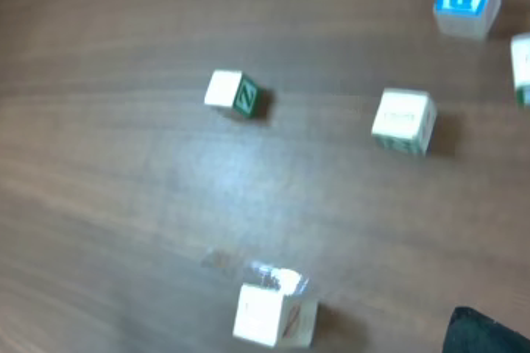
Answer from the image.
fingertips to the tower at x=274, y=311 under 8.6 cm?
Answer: No
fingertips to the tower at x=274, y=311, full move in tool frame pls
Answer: Right: 3.4 cm, down: 12.8 cm and forward: 14.5 cm
